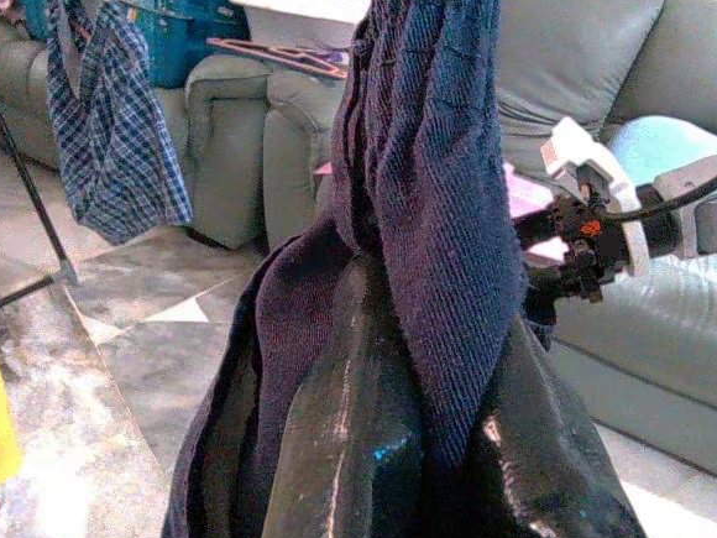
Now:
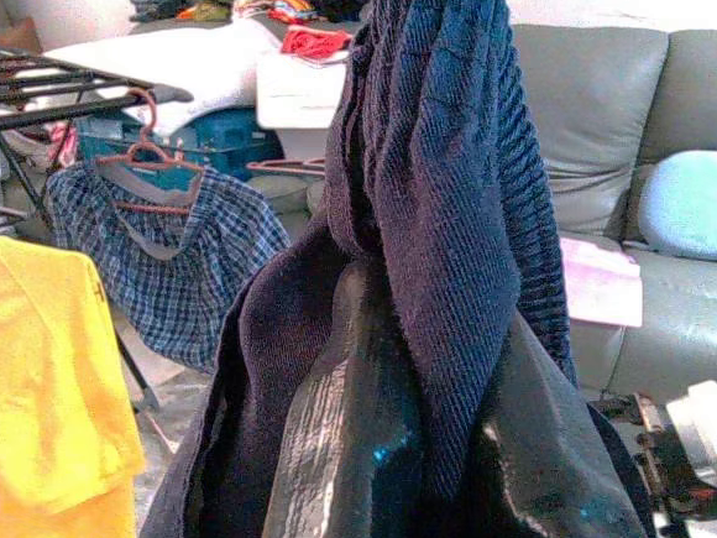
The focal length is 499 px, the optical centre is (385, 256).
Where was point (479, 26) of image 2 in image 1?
on the gripper
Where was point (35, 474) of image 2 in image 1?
out of view
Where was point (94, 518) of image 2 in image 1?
out of view
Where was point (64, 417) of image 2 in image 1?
out of view
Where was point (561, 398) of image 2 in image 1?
on the gripper
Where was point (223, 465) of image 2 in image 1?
on the gripper
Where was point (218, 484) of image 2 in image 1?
on the gripper
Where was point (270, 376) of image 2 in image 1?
on the gripper
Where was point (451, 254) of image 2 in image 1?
moved
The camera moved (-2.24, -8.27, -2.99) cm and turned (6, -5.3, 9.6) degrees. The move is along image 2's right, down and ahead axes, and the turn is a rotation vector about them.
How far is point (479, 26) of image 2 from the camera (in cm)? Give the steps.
Match in image 1: it moves with the camera, so can't triangulate
Estimated depth ~ 7.5 cm
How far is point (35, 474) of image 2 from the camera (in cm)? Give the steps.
Match in image 1: out of view, so can't triangulate
Estimated depth ~ 55.2 cm
